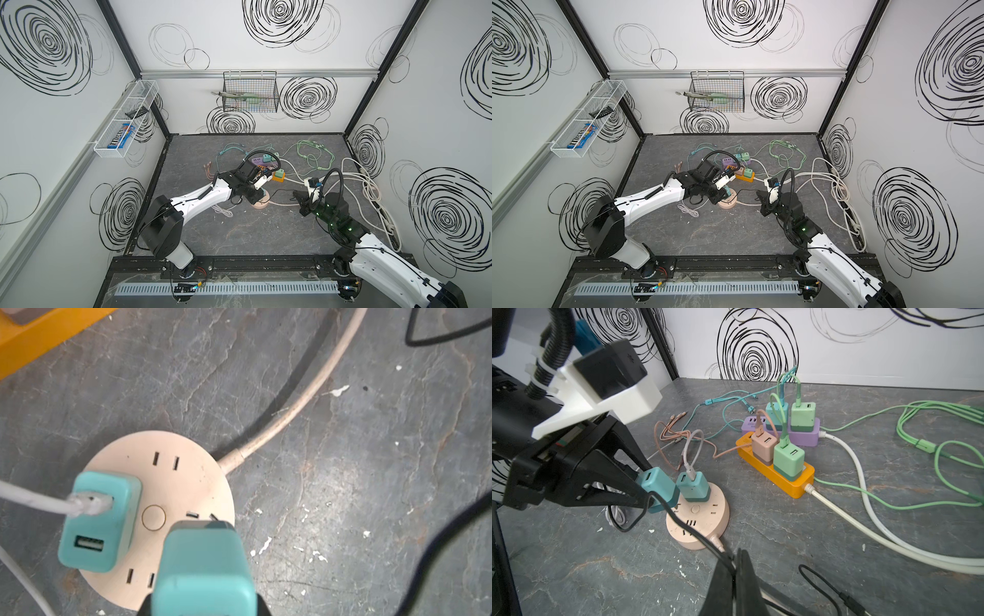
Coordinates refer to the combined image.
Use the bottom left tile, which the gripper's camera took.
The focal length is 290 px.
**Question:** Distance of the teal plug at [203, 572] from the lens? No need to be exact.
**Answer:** 0.07 meters

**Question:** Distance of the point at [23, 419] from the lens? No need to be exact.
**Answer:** 0.18 meters

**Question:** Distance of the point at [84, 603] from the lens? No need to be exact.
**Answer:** 0.18 meters

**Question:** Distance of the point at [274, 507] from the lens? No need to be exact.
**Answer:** 0.22 meters

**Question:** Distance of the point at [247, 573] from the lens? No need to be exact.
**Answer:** 0.08 meters

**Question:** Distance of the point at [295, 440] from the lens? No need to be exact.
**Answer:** 0.22 meters

